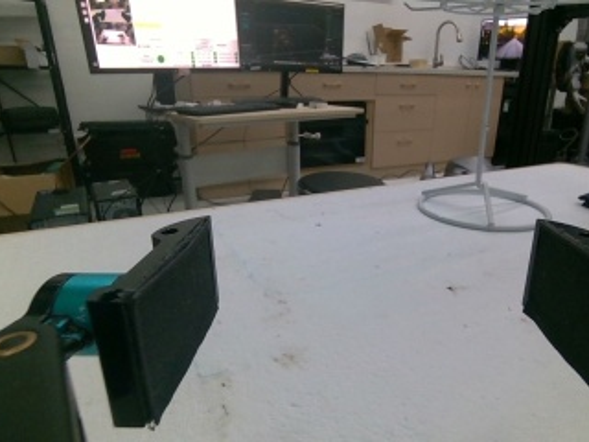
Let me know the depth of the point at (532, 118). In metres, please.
Its depth is about 1.938 m.
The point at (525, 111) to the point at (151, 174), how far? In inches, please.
It's about 80.4 in.
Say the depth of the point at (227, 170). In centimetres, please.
I'd estimate 191.9 cm.
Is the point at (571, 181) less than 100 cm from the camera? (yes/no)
Yes
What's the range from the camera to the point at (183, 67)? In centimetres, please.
The point at (183, 67) sits about 164.1 cm away.
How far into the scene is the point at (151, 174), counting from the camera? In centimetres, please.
232.1 cm, roughly.
